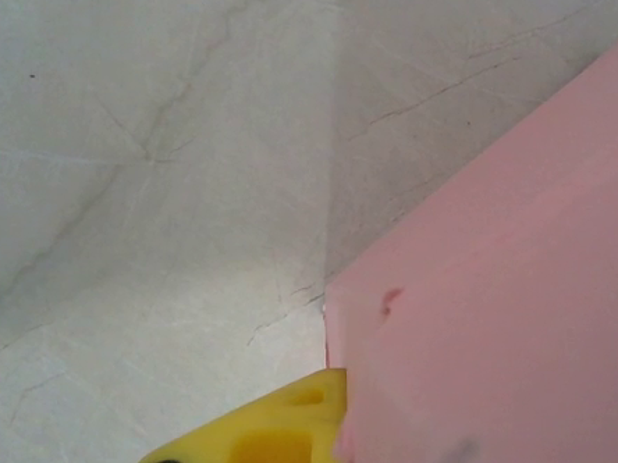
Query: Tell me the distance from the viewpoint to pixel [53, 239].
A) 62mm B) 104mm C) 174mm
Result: C
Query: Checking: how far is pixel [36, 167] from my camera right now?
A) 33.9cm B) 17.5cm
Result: B
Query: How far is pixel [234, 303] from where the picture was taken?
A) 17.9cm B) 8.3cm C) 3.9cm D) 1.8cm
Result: A
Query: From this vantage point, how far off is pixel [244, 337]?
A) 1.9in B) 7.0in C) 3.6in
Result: B
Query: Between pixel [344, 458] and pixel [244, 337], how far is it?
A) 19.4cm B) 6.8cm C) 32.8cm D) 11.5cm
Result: D
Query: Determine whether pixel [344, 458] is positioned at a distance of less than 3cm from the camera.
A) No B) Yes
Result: A
